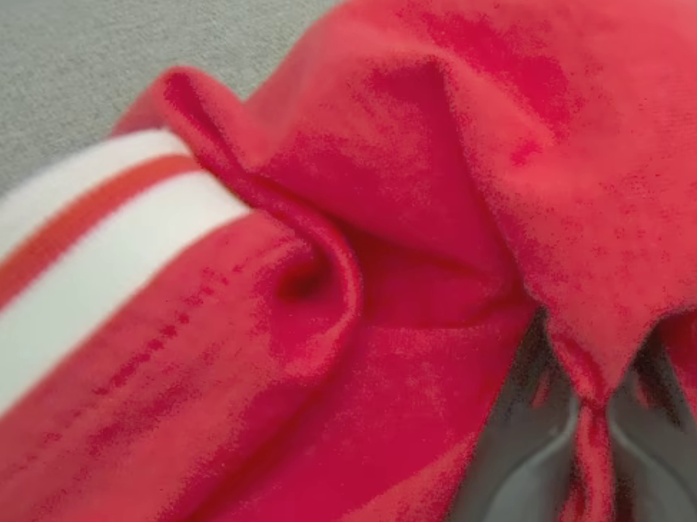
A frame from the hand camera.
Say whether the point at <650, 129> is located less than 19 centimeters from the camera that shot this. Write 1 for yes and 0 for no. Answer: 1
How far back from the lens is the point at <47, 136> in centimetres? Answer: 22.6 centimeters
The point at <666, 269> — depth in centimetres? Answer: 8.1 centimeters
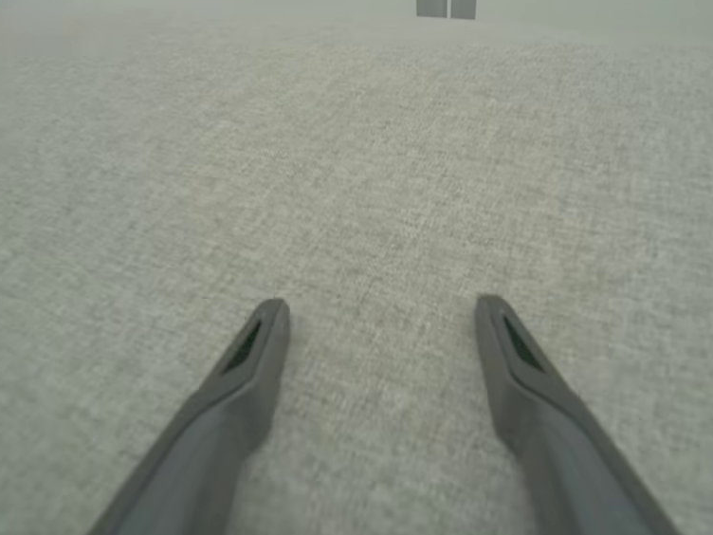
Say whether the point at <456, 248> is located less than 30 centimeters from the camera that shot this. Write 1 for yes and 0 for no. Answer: 1
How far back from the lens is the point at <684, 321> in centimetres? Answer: 9.5 centimeters
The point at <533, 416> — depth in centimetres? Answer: 7.5 centimeters
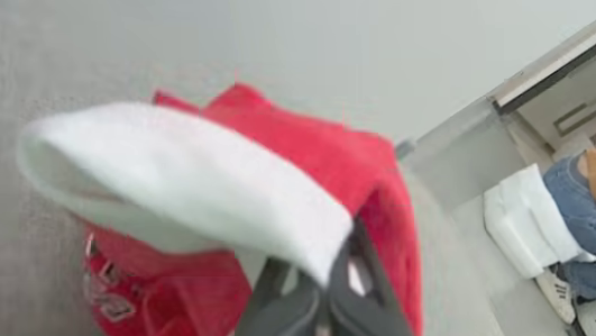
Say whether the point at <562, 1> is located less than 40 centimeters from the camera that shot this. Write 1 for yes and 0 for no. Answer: 0
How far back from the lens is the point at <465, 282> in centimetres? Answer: 55.2 centimeters
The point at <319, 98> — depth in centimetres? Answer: 99.3 centimeters
